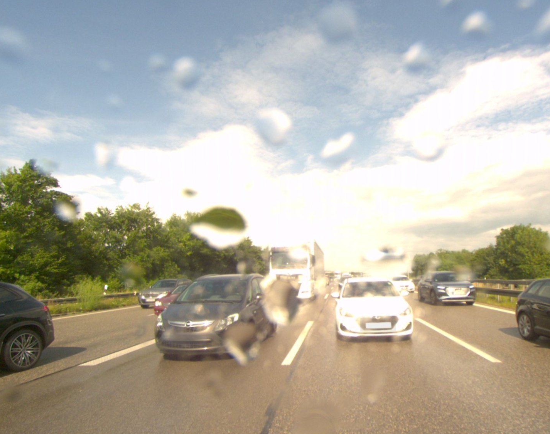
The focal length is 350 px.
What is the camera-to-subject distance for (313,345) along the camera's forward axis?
785cm

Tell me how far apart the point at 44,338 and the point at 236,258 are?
1959 inches

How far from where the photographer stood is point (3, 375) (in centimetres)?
596

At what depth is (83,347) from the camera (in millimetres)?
8926

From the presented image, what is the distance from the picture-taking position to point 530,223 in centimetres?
5980

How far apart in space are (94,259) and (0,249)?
8.96 metres

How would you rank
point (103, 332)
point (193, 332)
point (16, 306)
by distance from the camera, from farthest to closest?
point (103, 332) > point (16, 306) > point (193, 332)

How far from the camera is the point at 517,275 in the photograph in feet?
200

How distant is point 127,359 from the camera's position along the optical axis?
7.39 metres

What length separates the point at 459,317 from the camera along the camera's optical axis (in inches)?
446

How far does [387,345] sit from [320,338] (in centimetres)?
202

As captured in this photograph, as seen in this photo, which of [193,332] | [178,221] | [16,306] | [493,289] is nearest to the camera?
[193,332]

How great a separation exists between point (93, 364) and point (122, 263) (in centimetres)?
2874

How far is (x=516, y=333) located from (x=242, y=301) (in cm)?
625

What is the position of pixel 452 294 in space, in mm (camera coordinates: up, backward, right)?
(-3491, -14915, 8172)

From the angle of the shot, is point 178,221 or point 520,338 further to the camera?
point 178,221

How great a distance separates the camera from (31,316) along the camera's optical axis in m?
6.66

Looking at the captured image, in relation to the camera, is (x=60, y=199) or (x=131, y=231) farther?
(x=131, y=231)

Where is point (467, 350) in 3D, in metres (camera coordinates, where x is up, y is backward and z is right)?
(-2.72, -6.50, 3.98)

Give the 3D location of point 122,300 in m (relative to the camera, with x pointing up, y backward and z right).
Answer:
(-5.48, -23.36, -9.74)

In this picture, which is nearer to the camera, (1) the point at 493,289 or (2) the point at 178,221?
(1) the point at 493,289

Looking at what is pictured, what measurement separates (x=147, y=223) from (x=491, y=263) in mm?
66564

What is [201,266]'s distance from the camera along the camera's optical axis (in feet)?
150
